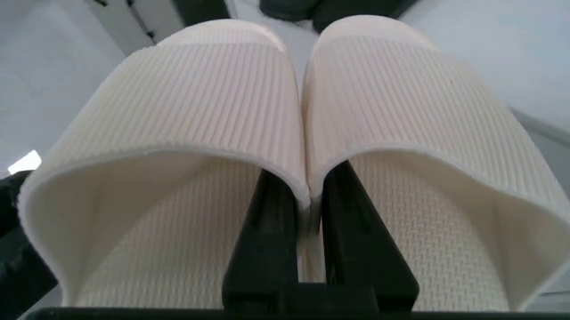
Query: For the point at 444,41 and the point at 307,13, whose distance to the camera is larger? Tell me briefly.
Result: My answer is the point at 307,13.
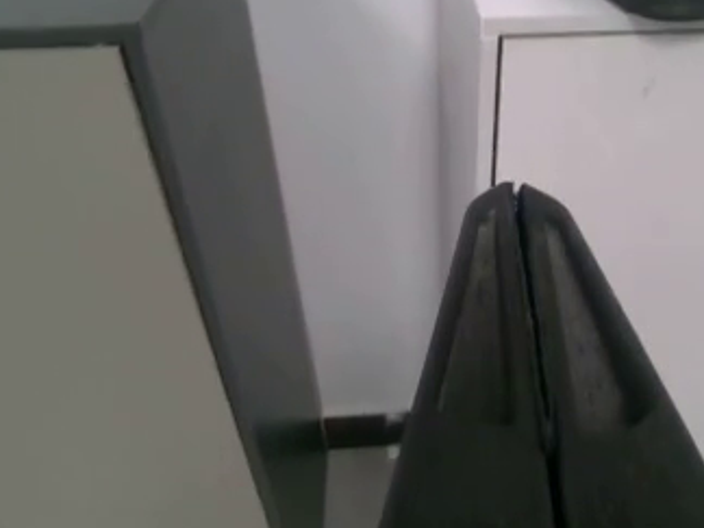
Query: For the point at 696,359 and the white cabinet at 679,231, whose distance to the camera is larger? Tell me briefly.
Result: My answer is the point at 696,359.
